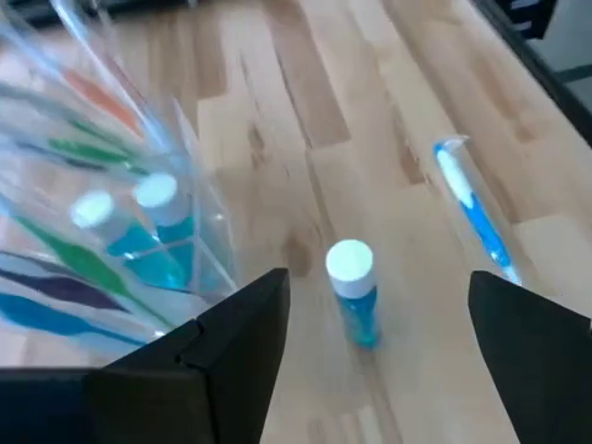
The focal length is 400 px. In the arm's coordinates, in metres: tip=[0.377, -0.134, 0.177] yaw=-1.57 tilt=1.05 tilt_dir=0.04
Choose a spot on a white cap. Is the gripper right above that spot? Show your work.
White cap: pixel (350, 258)
Where the gripper would land: (383, 433)
Error right in the picture ≈ -0.013 m
Error up in the picture ≈ 0.055 m
Picture right, in the arm's axes = (cos(yaw), sin(yaw)) = (cos(-1.57), sin(-1.57)) = (0.001, -1.000)
Picture up, in the arm's axes = (-sin(yaw), cos(yaw)) = (1.000, 0.001)
Move = error right × picture right + error up × picture up = -0.013 × (0.001, -1.000) + 0.055 × (1.000, 0.001) = (0.055, 0.013) m
New position = tip + move = (0.377, -0.134) + (0.055, 0.013) = (0.432, -0.121) m
Distance to move = √(0.055² + 0.013²) = 0.057 m
Lined up (within 0.02 m)? 0.057 ≥ 0.02, so no
